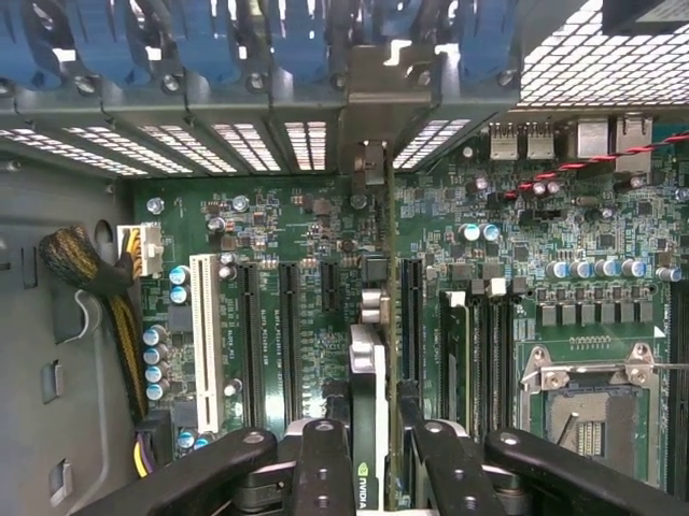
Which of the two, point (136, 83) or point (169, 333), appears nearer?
point (136, 83)

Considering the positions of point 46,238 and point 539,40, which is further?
point 46,238

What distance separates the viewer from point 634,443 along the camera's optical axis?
0.741ft

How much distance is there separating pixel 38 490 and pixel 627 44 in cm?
23.7

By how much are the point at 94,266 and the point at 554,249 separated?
0.210 m

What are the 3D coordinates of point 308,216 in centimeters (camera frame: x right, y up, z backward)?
(-1.8, 2.3, -21.3)

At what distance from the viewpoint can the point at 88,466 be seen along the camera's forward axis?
17.5cm

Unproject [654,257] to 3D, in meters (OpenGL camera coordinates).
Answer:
(0.165, 0.003, -0.222)

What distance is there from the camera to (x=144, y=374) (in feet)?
0.689

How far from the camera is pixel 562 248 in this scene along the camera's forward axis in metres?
0.220

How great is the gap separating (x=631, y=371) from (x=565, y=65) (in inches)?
6.60

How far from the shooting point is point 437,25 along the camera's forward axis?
0.327 feet

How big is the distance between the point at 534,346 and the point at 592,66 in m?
0.139

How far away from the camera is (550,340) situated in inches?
8.73

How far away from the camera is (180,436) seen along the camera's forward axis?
0.210 metres

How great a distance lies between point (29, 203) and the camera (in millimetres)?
144

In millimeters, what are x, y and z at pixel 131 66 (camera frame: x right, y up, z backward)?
(-46, 43, -91)

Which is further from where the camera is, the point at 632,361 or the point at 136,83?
the point at 632,361

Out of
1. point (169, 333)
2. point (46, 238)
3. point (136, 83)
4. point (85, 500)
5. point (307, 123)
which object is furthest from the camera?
point (169, 333)

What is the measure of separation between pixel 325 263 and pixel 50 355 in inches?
4.60

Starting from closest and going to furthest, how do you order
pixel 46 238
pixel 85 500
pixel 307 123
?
pixel 307 123 < pixel 46 238 < pixel 85 500

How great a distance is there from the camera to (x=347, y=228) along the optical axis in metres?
0.214

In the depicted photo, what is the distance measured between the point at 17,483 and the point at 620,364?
265 mm
